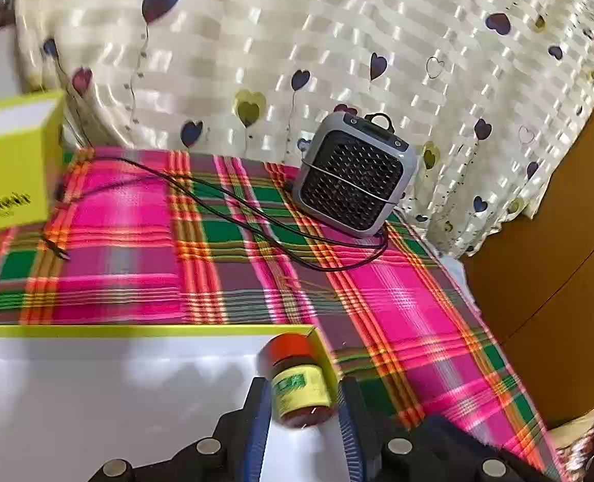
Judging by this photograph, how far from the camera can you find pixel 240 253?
0.292 metres

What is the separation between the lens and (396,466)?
0.202ft

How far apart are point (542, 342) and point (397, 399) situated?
928 mm

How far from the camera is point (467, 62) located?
58.7 centimetres

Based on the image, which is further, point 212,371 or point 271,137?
point 271,137

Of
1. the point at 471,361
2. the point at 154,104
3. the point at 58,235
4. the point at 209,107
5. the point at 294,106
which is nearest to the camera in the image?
the point at 58,235

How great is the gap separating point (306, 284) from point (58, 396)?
22.6cm

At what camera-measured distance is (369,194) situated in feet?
1.139

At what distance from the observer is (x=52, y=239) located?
219mm

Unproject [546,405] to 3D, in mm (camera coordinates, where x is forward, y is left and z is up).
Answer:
(701, -849, -504)

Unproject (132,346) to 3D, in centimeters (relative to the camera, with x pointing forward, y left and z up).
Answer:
(16.2, 9.9, -5.8)

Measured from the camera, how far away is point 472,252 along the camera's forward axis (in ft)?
3.200

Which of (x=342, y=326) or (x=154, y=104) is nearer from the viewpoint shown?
(x=342, y=326)

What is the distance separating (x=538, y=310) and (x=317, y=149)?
0.942m

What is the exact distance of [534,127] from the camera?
653mm

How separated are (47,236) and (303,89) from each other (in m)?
0.486

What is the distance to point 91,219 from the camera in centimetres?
25.7

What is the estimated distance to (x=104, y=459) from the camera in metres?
0.115

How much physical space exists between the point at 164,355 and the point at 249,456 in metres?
0.128

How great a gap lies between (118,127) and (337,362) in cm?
42.0

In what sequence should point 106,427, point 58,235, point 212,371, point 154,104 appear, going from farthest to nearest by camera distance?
point 154,104 > point 58,235 > point 212,371 > point 106,427

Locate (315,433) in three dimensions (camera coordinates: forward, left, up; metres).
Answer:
(0.174, -0.011, -0.122)

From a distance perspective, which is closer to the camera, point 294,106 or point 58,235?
point 58,235
